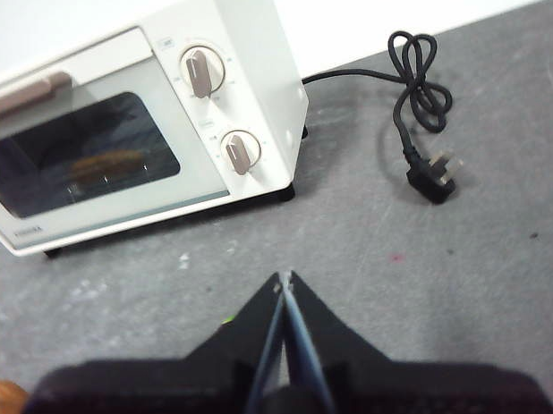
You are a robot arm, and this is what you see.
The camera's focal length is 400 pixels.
1. Say which is more distant from the camera: the oven at column 144, row 125 or the spot at pixel column 476, row 259.
the oven at column 144, row 125
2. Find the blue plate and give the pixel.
I don't see any blue plate in this image.
